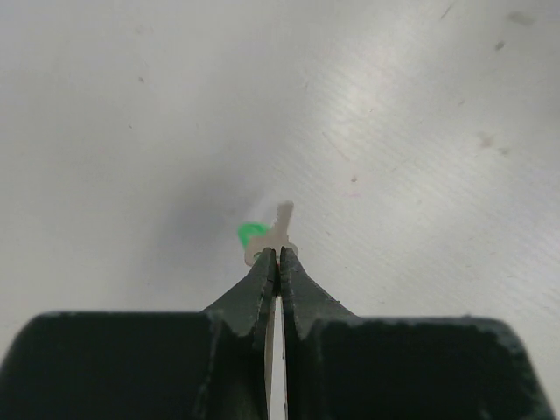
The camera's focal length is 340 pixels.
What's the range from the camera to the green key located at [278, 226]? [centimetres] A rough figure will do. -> I'd say 23 cm.
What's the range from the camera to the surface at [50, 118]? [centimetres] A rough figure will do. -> I'd say 22 cm.
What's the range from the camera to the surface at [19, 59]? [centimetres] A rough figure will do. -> I'd say 21 cm.
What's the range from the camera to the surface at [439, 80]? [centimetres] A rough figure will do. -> I'd say 20 cm.
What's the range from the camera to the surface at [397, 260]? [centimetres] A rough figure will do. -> I'd say 23 cm.
